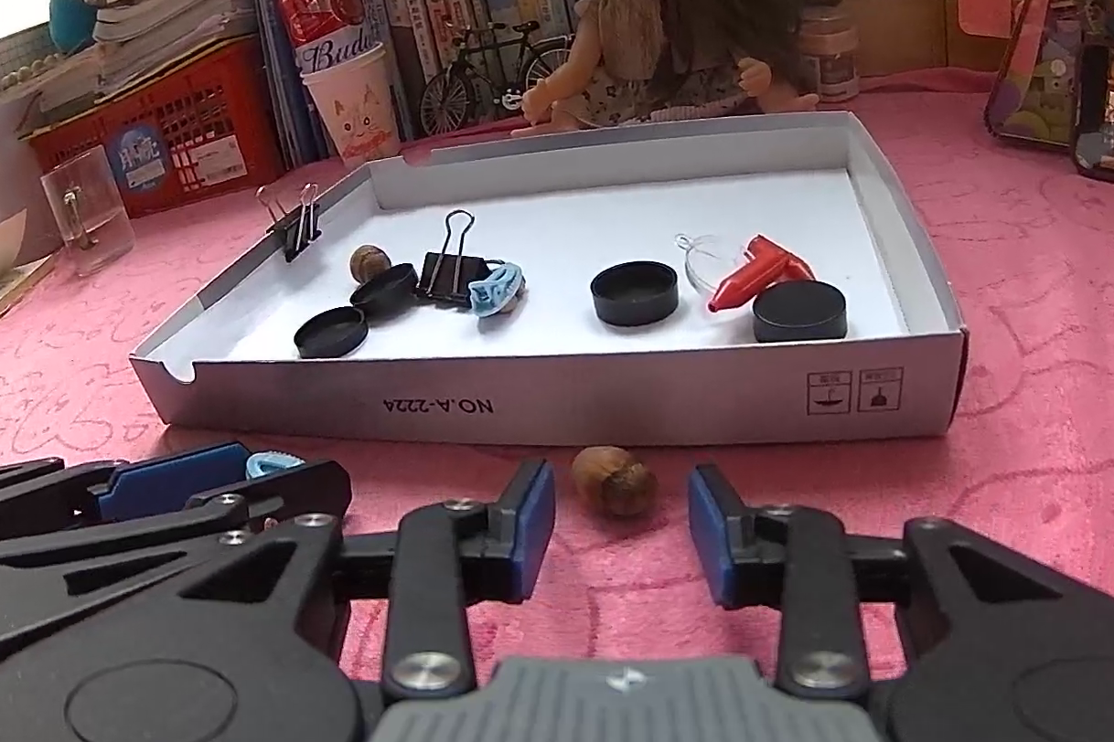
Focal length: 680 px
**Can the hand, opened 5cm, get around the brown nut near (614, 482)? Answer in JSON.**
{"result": true}

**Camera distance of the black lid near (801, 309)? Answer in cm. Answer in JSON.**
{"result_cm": 22.9}

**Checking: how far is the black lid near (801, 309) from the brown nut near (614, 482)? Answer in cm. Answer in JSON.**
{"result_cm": 9.6}

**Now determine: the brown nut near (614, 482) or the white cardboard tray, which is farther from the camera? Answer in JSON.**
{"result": "white cardboard tray"}

